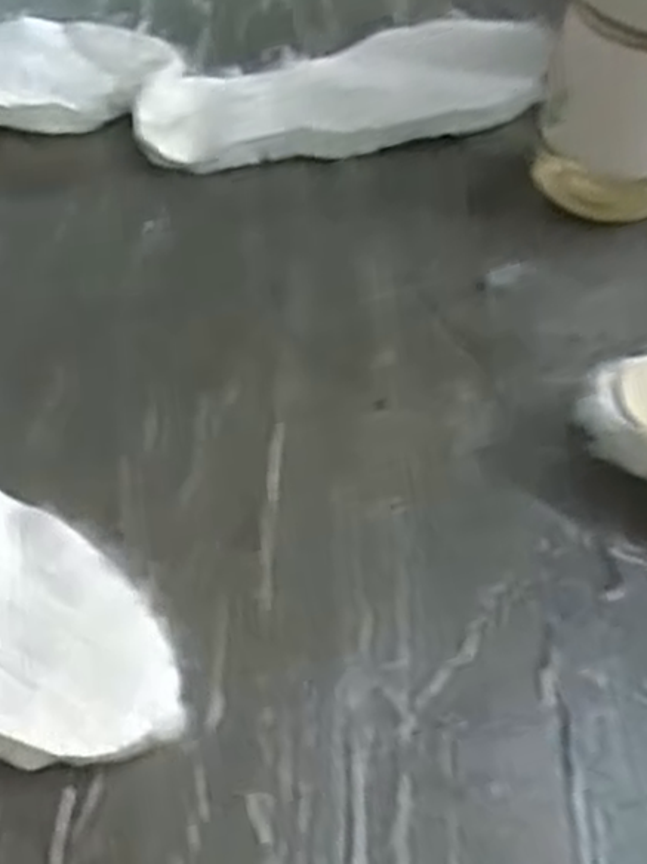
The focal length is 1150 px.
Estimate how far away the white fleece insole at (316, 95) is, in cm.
66.2
